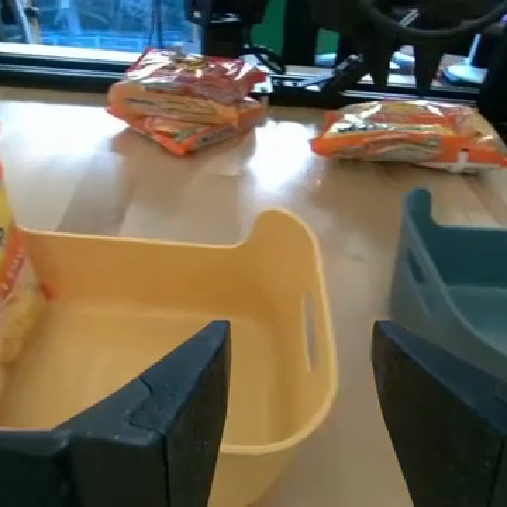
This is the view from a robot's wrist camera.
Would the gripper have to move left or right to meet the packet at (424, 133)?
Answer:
right
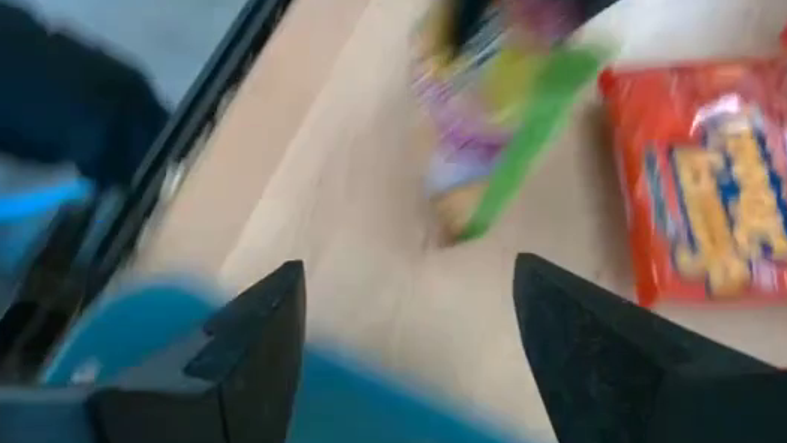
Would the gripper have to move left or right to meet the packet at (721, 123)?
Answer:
right
